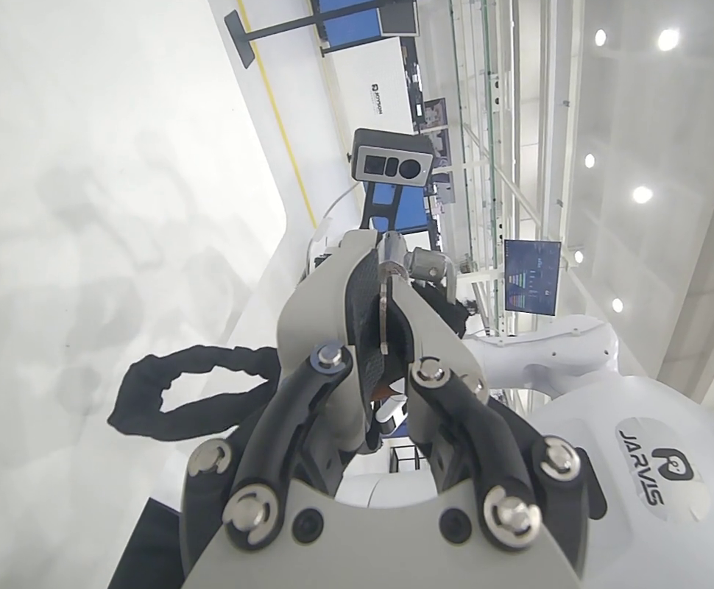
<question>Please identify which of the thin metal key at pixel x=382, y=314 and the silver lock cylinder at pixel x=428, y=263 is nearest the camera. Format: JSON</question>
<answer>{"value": "thin metal key"}</answer>
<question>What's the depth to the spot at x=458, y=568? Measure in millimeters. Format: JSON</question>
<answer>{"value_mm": 54}</answer>
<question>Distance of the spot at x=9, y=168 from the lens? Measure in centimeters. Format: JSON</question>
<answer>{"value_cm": 23.7}</answer>
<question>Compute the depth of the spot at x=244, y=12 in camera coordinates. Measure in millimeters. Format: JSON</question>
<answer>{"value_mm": 2298}</answer>
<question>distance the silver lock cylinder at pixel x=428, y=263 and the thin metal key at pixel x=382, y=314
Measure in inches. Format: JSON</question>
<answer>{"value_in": 3.0}</answer>
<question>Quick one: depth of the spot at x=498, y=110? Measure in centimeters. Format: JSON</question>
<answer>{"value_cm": 499.8}</answer>
